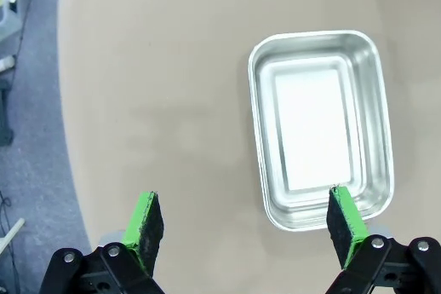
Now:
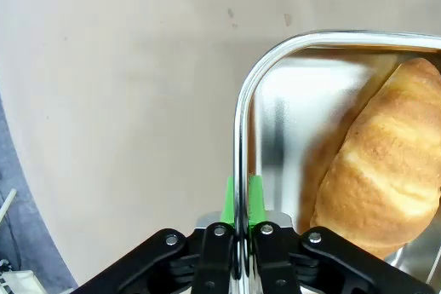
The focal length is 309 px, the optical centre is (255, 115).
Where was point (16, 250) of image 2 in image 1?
[16, 279]
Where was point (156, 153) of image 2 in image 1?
[234, 161]
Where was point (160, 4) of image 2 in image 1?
[251, 19]
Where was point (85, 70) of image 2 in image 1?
[168, 73]
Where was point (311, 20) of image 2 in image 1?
[383, 45]
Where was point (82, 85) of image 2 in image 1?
[162, 87]
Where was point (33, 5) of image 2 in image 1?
[115, 5]
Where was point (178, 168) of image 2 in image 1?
[256, 177]
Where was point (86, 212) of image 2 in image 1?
hidden
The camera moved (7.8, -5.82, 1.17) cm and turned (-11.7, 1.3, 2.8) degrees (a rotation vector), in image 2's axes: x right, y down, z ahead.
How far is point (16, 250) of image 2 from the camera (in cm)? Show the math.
Match in image 1: (16, 279)
Lens distortion: too large to triangulate
Depth by eye ≈ 132.3 cm
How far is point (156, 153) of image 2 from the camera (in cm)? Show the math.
Match in image 1: (234, 161)
Lens distortion: too large to triangulate
Depth by eye ≈ 32.0 cm
